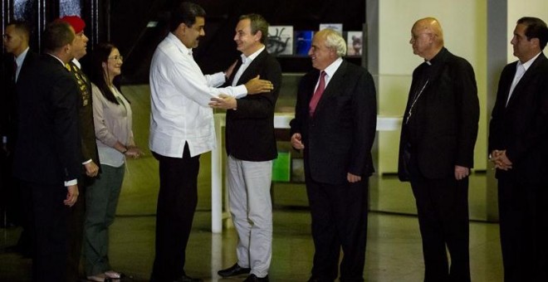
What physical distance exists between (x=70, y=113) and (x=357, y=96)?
1736 mm

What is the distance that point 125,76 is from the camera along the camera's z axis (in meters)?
12.4

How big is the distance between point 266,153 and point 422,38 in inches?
45.3

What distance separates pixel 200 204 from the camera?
10547 mm

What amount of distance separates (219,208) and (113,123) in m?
2.08

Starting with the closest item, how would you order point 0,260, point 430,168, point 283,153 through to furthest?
point 430,168, point 0,260, point 283,153

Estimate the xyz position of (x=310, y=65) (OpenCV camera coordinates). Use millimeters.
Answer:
(438, -890, 13383)

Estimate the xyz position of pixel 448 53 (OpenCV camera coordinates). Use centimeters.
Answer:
(98, -49, 632)

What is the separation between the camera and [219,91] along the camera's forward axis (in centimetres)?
643

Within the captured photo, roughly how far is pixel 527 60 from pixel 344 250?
4.96 ft

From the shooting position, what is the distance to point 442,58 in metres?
6.27

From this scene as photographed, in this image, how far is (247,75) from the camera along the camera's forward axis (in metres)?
6.70

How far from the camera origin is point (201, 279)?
271 inches

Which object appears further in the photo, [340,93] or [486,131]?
[486,131]

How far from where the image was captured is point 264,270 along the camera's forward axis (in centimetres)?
673

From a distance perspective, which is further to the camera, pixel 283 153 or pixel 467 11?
pixel 467 11

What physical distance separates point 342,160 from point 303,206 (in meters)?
3.81

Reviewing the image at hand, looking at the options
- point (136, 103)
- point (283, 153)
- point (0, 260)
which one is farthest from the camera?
point (136, 103)

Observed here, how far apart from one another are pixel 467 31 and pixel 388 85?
3.04m

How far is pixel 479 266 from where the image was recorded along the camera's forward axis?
24.0 ft

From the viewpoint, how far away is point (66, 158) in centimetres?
552

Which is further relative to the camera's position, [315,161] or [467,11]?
[467,11]

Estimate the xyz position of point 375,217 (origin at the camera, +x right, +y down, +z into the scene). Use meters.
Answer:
(0.88, 0.66, 9.76)
